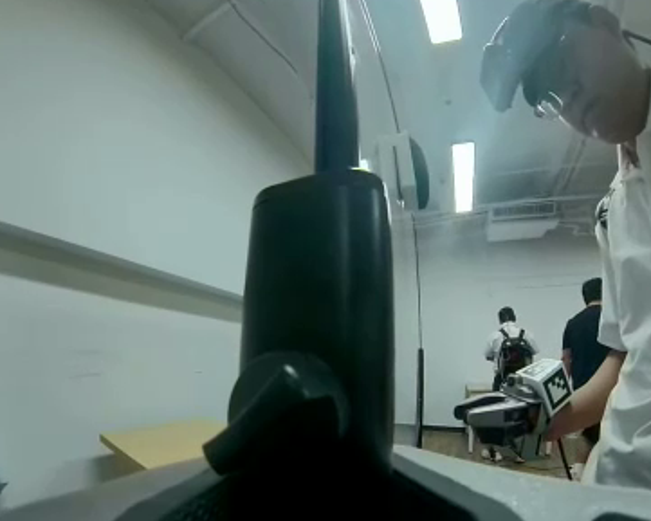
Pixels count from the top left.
Of the surface at (498,224) and the surface at (168,127), the camera is farther from the surface at (498,224).
The scene depth at the surface at (457,177) is 2.64 m.
The distance from the camera to the surface at (484,325) comes out to 3.77 m.
The depth of the surface at (523,228) is 3.50 m.
The scene depth at the surface at (130,316) is 1.10 m.
